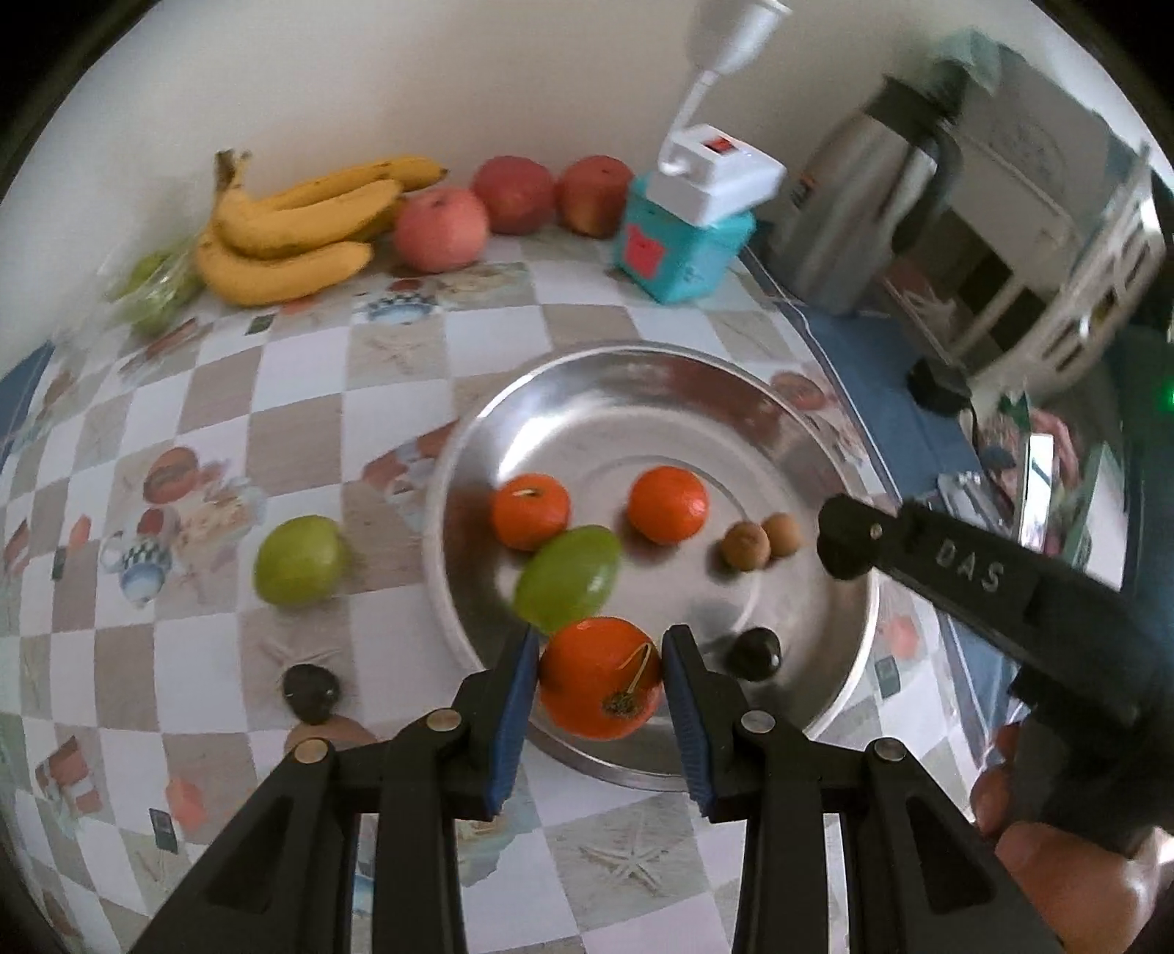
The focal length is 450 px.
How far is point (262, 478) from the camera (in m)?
0.198
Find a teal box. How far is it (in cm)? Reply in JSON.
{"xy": [683, 250], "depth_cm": 26.8}
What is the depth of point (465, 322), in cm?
26.7
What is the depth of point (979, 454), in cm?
35.8
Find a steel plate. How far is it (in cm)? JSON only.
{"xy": [734, 412], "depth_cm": 26.1}
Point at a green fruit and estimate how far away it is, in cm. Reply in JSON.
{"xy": [567, 580], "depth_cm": 18.1}
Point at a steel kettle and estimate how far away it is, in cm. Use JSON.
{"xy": [866, 191], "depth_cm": 26.7}
